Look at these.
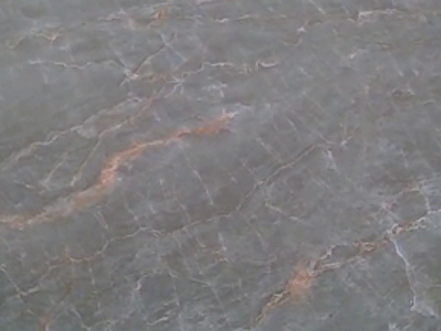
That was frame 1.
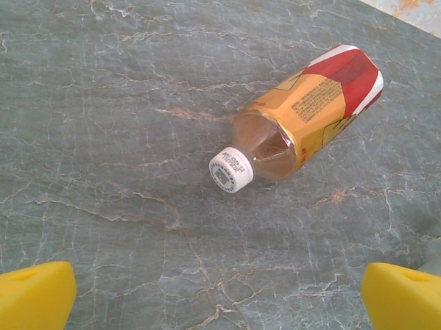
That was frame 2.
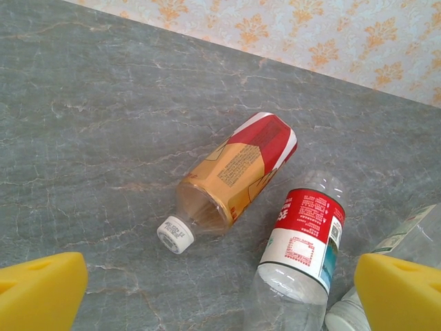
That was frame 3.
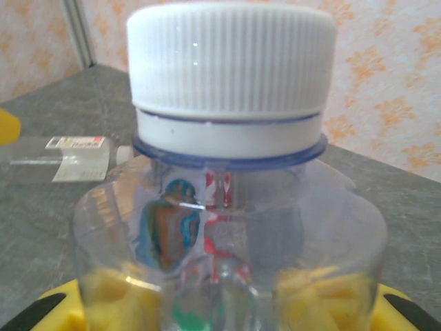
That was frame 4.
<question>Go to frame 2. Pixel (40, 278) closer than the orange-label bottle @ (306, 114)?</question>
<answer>yes</answer>
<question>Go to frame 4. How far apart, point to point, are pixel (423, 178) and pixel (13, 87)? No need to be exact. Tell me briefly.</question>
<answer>~918 millimeters</answer>
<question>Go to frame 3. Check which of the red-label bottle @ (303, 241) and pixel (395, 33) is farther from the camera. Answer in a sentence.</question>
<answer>Pixel (395, 33) is further away.</answer>
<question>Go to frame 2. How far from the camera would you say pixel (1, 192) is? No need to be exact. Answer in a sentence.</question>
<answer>It's 188 millimeters away.</answer>
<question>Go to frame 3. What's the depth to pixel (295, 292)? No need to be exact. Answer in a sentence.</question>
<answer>Its depth is about 229 millimeters.</answer>
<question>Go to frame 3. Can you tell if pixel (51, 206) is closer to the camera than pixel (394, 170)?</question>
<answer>yes</answer>
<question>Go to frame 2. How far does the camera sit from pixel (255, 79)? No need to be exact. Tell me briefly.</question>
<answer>Looks like 306 millimeters.</answer>
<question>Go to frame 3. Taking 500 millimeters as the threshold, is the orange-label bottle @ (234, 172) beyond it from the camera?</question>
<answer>no</answer>
